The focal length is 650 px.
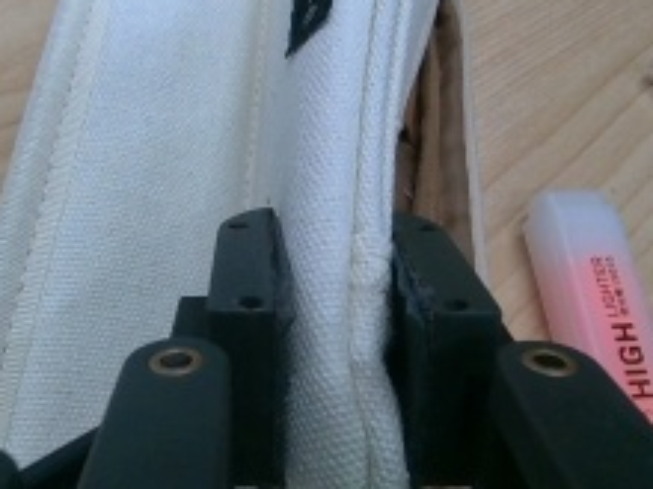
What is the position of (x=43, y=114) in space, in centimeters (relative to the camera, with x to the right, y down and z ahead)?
(-7.4, -3.4, 16.4)

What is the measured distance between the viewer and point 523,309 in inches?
6.78

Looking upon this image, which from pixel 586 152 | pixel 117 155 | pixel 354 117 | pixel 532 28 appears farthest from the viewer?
pixel 532 28

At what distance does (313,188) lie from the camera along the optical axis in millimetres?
104

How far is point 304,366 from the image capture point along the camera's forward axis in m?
0.091

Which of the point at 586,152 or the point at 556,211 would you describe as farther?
the point at 586,152

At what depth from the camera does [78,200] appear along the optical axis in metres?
0.157

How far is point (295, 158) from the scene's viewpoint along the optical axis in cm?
11.0

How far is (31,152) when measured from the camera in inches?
6.25

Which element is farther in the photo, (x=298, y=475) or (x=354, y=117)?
(x=354, y=117)

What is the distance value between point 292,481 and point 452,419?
0.024m

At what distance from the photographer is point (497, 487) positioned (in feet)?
0.249

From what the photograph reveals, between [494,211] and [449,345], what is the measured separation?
0.111 meters

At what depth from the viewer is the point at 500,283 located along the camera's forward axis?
0.175 meters

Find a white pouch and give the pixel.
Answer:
[224,143]

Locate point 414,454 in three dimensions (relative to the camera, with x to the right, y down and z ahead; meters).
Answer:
(0.011, 0.028, 0.085)

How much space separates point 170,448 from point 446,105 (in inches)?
6.09

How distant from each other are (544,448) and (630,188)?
0.524ft
